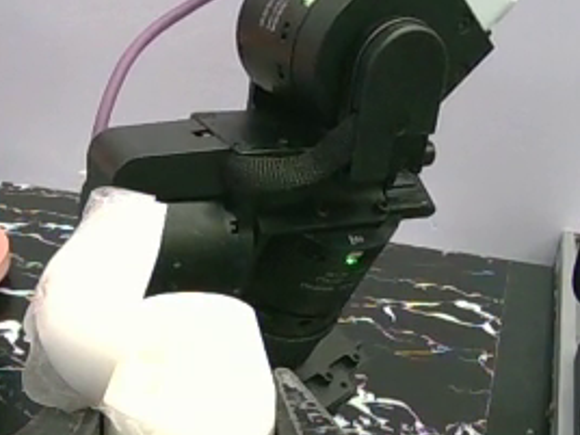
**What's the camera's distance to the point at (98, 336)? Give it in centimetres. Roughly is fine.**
11 cm or so.

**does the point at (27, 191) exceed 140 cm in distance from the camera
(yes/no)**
no

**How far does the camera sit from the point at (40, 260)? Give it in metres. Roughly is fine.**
Approximately 0.71 m.

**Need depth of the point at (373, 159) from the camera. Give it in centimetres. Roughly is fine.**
Approximately 30 cm.

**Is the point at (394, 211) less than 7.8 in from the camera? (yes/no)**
no

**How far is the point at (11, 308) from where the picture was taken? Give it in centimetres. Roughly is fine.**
It's about 63 cm away.

